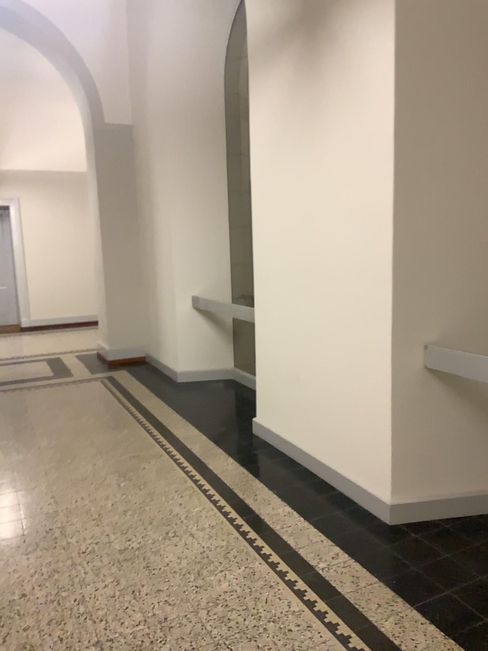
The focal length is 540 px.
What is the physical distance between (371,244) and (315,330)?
76 cm

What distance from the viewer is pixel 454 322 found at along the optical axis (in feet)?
9.30

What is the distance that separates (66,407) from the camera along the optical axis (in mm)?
4996

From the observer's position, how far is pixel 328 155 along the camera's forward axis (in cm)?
313

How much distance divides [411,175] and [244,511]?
2.02 metres

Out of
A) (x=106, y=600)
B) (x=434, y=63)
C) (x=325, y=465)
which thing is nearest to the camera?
(x=106, y=600)

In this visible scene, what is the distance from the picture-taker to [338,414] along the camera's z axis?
3293 millimetres

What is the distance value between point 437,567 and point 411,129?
2084 millimetres

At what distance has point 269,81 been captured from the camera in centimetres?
370

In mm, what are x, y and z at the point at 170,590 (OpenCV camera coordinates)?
(-320, 1197, 2396)

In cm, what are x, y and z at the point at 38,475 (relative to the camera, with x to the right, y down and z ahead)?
(-137, 105, 363)

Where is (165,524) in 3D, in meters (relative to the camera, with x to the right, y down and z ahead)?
(-0.42, 1.12, 2.96)

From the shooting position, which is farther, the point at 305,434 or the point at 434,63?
the point at 305,434

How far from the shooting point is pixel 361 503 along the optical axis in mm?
3082

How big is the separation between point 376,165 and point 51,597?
8.32 ft

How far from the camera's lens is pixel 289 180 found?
3.54 m

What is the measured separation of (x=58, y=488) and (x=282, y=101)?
287 cm

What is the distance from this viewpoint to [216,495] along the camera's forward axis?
129 inches

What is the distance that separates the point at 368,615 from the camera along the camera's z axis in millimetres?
2197

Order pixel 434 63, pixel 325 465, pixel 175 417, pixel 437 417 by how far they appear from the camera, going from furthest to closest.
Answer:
pixel 175 417
pixel 325 465
pixel 437 417
pixel 434 63

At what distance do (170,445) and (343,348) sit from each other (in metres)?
1.64

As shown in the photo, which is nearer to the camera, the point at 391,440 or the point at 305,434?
the point at 391,440

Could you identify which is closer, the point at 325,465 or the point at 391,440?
the point at 391,440
